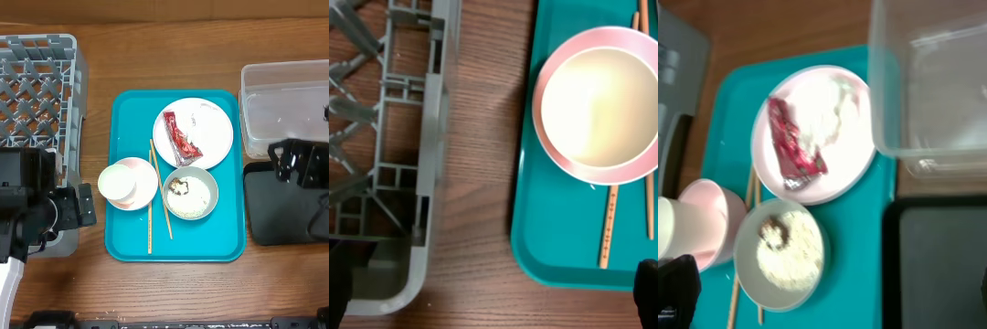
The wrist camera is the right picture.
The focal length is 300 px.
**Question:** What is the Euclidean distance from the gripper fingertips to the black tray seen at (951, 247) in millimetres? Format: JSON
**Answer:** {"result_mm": 244}

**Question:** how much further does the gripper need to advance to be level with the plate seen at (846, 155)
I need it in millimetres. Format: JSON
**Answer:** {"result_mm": 272}

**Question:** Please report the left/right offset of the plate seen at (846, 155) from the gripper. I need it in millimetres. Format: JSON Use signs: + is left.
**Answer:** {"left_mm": -8}

